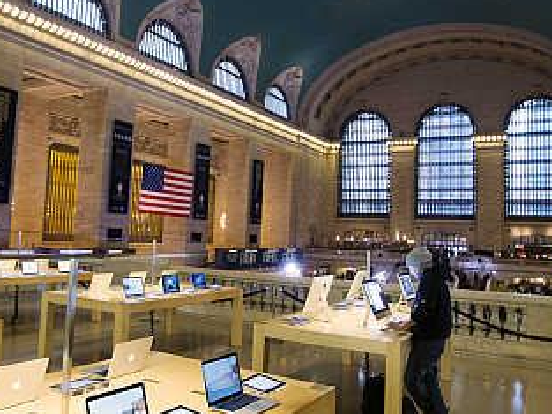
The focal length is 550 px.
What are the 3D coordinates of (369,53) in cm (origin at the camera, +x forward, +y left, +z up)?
(3034, -500, 840)

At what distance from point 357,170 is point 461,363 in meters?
27.3

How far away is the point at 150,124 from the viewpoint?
2510 centimetres

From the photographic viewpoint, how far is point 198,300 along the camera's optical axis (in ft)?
26.1

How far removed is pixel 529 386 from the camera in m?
6.78

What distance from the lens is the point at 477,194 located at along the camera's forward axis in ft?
102

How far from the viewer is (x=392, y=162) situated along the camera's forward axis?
108 feet

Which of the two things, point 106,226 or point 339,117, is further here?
point 339,117

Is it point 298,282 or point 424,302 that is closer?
point 424,302

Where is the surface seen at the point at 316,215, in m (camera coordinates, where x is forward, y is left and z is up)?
(33.42, -2.32, -0.50)

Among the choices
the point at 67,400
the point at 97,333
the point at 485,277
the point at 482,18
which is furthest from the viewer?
the point at 482,18

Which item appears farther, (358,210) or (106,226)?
(358,210)

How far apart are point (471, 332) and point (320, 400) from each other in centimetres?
561

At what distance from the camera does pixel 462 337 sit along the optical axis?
8351 millimetres

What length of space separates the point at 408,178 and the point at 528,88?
775cm

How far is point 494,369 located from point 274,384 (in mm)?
5023

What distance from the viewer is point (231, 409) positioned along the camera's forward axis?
3008 mm

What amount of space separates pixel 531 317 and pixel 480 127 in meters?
25.3

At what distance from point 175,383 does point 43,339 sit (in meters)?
4.00

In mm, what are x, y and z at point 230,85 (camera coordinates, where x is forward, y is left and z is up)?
(25373, 2201, 5687)

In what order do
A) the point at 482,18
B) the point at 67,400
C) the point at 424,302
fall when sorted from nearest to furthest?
the point at 67,400 < the point at 424,302 < the point at 482,18

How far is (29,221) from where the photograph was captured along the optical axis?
19.1 m

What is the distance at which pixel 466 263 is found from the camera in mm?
24090
